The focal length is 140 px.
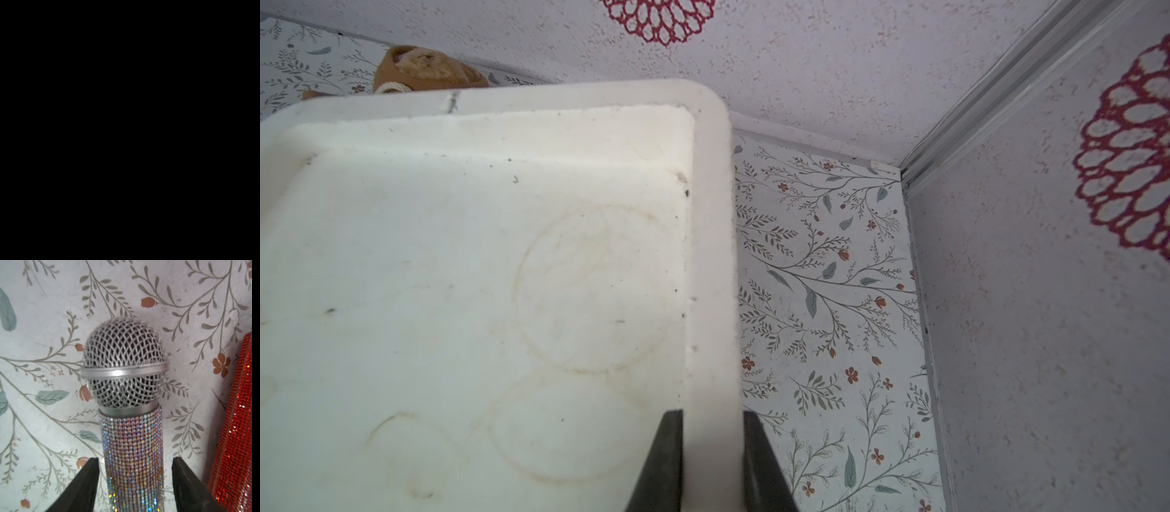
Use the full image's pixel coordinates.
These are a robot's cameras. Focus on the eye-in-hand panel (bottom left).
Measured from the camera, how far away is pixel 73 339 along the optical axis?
0.351 ft

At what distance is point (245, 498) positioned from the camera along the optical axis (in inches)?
3.83

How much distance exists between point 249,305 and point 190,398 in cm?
8.8

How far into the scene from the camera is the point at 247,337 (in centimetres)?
10.2

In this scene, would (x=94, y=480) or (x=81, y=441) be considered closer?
(x=94, y=480)

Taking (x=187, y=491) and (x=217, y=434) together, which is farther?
(x=217, y=434)

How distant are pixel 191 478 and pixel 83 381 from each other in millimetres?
94

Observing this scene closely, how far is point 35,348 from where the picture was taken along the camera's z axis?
0.107m

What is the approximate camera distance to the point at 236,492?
0.100 meters

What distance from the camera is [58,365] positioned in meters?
0.109

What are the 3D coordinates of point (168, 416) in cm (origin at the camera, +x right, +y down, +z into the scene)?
(3.8, 2.5, 12.0)

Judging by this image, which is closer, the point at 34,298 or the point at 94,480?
the point at 94,480

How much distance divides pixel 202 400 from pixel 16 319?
15.3 centimetres

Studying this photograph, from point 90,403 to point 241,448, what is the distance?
4.73 inches

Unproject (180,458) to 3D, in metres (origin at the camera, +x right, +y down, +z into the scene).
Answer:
(0.038, 0.047, 0.094)

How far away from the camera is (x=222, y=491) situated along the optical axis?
10.7 cm

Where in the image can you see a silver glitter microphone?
[133, 446]

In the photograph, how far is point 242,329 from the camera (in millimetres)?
112
